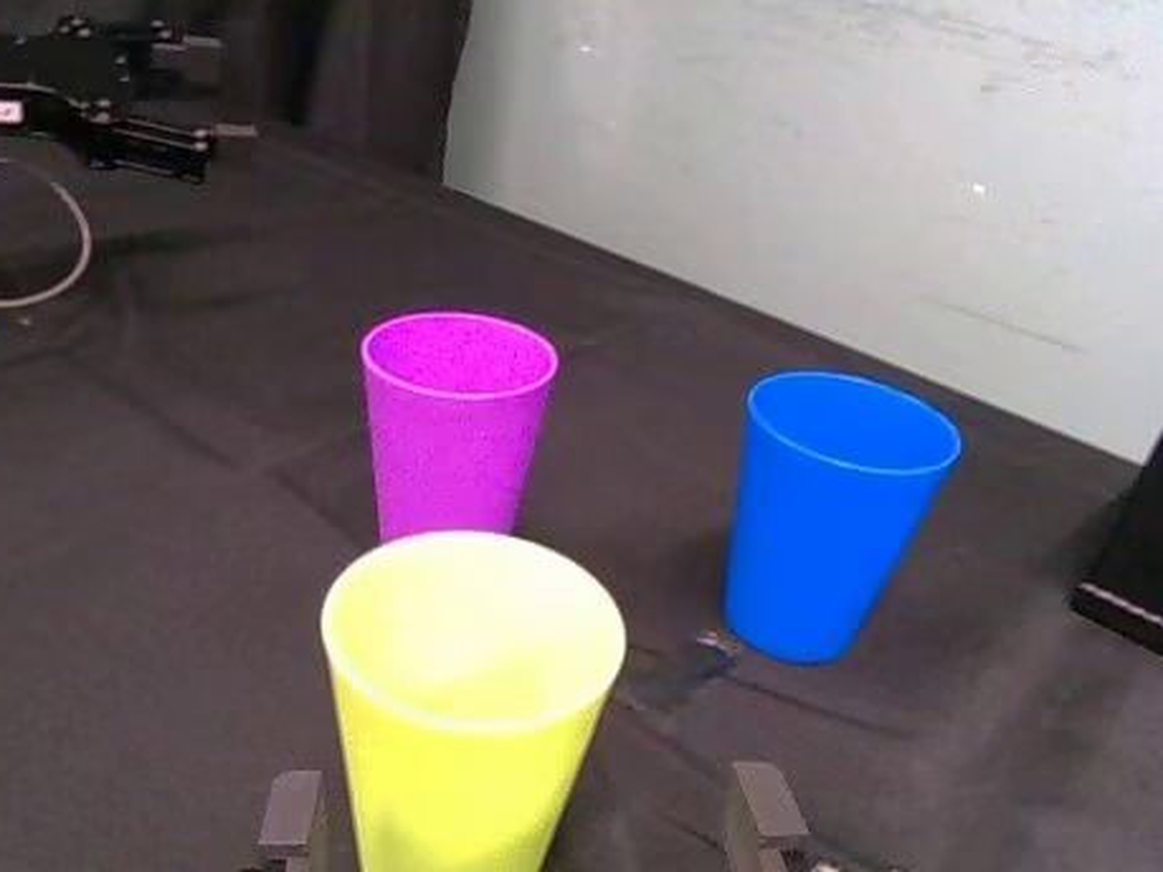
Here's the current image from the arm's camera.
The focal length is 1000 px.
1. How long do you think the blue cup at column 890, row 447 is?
Approximately 9.4 centimetres.
